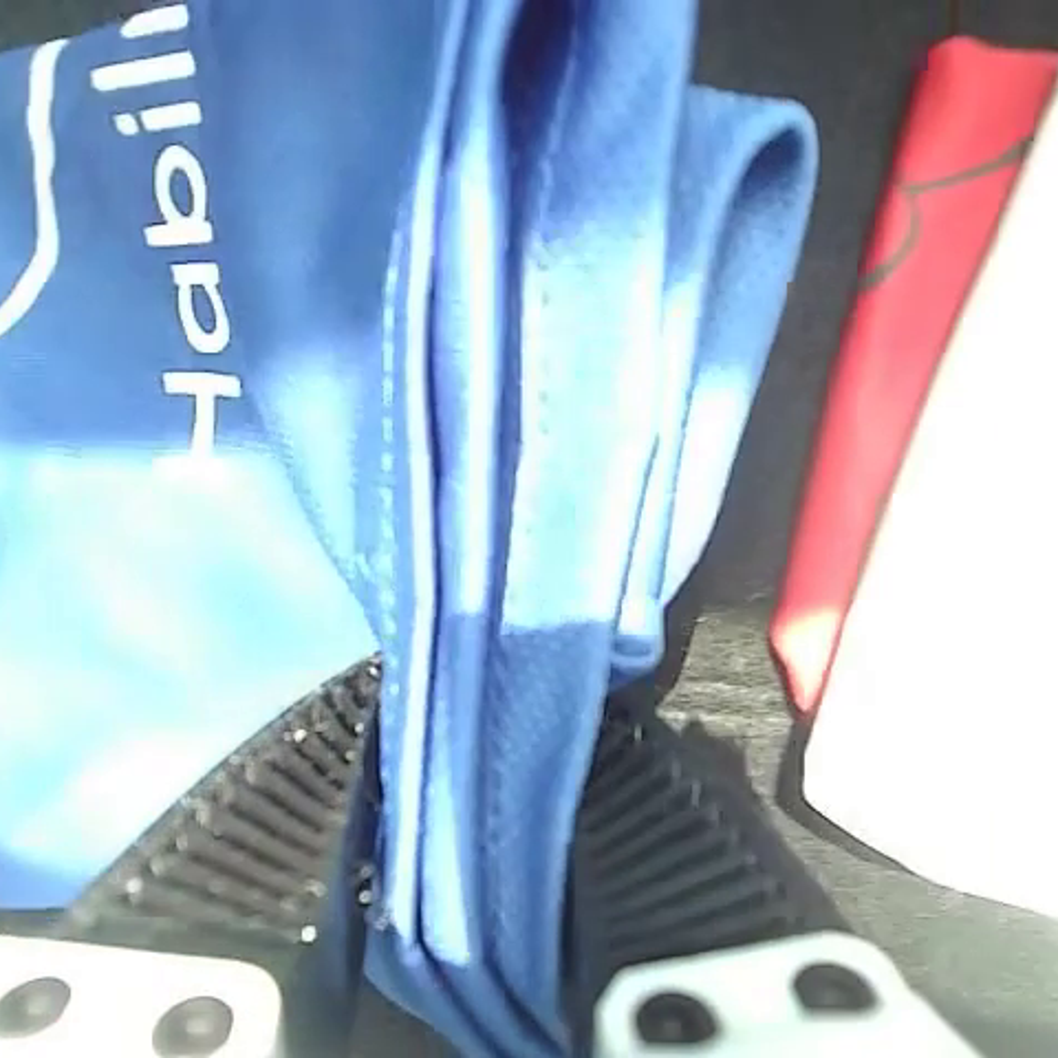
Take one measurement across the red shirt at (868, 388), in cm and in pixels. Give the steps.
True size ≈ 12.2 cm
Opposite edges: (771, 643), (998, 48)
Apparent size = √((998 - 771)² + (643 - 48)²) = 637 px
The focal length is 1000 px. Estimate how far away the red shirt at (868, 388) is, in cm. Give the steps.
Distance from the camera = focal length × true size / apparent size = 1000 × 12.2 / 637 = 19.2 cm
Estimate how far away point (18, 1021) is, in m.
0.073
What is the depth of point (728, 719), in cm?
22.5
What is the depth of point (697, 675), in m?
0.222
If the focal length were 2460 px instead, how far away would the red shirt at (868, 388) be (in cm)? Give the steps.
Distance from the camera = focal length × true size / apparent size = 2460 × 12.2 / 637 = 47.1 cm
